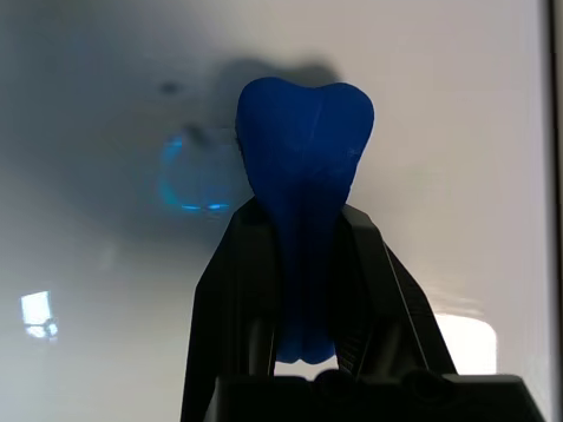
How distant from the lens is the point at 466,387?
0.067 meters

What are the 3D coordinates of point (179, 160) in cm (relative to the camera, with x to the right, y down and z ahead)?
(-3.2, -1.6, 14.5)

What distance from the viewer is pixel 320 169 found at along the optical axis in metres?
0.121

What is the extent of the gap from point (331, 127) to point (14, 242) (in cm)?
10.2

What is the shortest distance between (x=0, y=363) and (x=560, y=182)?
0.204 m

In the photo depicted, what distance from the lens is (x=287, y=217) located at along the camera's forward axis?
0.120 meters

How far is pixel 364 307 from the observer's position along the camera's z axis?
93 millimetres

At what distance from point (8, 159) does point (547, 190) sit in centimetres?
18.5

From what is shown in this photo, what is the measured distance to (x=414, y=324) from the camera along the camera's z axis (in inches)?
3.49

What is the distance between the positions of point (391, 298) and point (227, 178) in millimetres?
74

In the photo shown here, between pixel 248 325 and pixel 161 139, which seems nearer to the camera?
pixel 248 325

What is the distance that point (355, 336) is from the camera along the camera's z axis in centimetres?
9.9

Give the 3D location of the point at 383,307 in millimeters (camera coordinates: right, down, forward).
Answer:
(20, 19, 91)

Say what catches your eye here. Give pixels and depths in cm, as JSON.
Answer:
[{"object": "eraser", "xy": [305, 155], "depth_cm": 12.0}]

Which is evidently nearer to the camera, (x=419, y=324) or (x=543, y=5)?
(x=419, y=324)

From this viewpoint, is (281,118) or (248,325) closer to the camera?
(248,325)

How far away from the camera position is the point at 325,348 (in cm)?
12.6

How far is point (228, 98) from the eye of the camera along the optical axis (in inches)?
5.62
